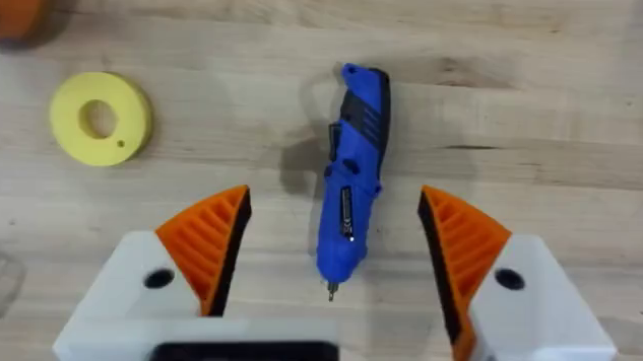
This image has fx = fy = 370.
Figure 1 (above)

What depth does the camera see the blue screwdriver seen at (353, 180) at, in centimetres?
33.4 cm
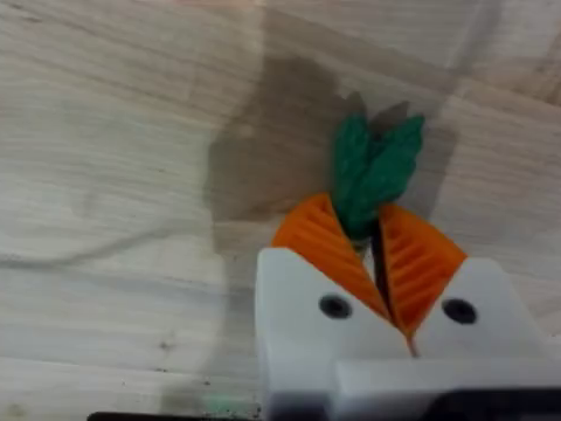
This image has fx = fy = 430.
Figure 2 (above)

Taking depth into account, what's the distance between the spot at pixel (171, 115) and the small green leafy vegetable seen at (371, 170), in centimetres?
8.7 cm
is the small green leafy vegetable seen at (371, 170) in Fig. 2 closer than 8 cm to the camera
no
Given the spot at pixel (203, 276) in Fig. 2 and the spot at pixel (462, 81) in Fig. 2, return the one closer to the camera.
the spot at pixel (462, 81) in Fig. 2
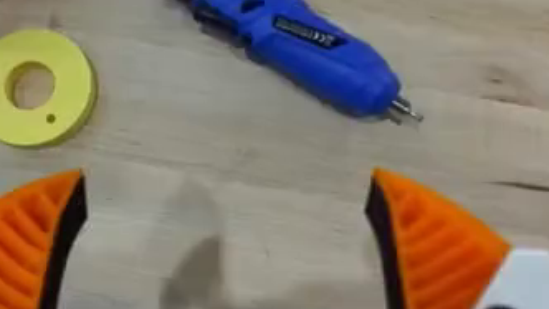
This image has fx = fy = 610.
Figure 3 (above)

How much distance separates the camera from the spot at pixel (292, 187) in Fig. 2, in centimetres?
19.6 cm
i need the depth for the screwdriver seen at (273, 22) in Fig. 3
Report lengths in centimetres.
41.0 cm
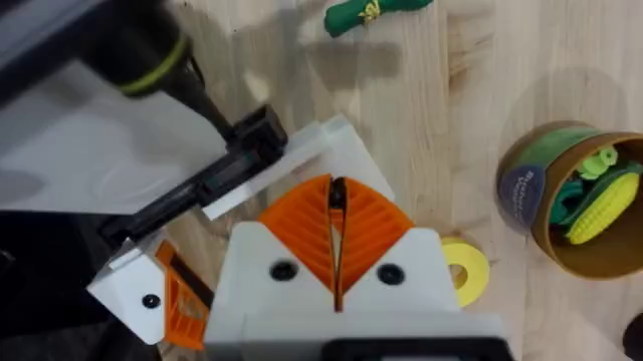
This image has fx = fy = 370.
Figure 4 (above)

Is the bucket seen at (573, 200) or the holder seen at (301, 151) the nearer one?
the holder
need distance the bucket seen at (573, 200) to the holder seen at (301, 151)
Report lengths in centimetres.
32.4 cm
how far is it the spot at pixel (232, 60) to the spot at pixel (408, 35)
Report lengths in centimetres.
17.0 cm
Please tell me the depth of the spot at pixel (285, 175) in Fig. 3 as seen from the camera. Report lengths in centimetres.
43.2 cm
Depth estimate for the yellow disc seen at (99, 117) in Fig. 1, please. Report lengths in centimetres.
36.2 cm
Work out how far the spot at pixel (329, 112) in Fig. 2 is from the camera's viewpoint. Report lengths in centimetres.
17.9 cm
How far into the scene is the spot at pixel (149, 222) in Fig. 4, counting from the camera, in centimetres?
19.1 cm
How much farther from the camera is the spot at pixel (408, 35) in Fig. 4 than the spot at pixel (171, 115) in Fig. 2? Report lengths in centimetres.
18.6 cm
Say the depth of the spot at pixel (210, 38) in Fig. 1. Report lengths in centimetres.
35.1 cm
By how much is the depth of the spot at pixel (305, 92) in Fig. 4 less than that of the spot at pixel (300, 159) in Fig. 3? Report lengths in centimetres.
7.4 cm
